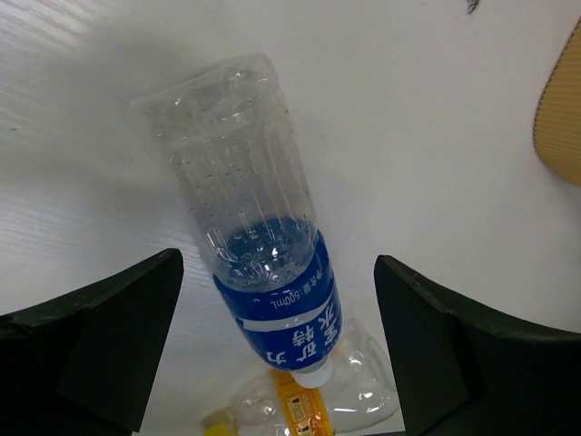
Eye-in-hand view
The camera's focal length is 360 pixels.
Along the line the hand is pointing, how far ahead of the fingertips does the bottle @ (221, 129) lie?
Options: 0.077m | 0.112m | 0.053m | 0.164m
0.077m
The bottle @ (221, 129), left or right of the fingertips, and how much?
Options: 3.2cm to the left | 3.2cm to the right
3.2cm to the left
